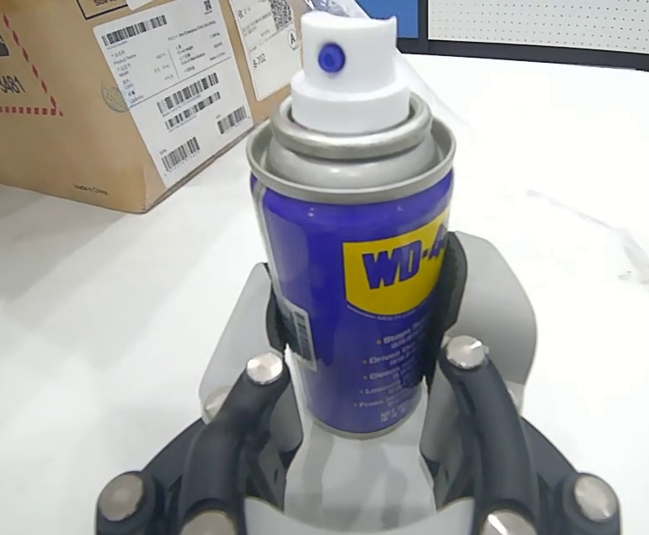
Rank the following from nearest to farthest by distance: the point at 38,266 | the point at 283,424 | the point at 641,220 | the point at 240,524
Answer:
1. the point at 240,524
2. the point at 283,424
3. the point at 641,220
4. the point at 38,266

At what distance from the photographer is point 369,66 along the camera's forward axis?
0.243 ft

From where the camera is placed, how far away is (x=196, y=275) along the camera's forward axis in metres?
0.20

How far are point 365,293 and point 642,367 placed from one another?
0.10 meters

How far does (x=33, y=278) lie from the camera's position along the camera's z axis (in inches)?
9.03

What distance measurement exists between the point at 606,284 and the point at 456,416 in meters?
0.11

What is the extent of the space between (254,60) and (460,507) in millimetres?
325

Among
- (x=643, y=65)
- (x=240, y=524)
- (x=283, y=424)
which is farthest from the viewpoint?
(x=643, y=65)

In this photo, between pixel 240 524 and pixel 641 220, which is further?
pixel 641 220

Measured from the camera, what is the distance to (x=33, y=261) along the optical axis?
0.24m

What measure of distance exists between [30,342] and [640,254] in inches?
10.66

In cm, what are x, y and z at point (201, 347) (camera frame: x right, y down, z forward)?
(-5.0, 3.5, 17.1)

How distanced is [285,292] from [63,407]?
0.12m

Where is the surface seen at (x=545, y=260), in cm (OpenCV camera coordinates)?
(9.3, 0.0, 16.2)

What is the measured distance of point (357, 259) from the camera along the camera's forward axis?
3.37 inches

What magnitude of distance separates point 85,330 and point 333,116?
16.8 cm

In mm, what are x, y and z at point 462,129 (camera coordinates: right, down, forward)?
(87, -85, 249)

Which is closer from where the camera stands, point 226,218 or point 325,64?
point 325,64

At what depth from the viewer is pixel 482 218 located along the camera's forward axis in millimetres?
187

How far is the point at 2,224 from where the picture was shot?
0.28 m

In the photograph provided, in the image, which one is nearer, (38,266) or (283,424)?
(283,424)

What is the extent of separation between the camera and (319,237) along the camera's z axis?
0.08 m

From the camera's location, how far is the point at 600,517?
59 millimetres
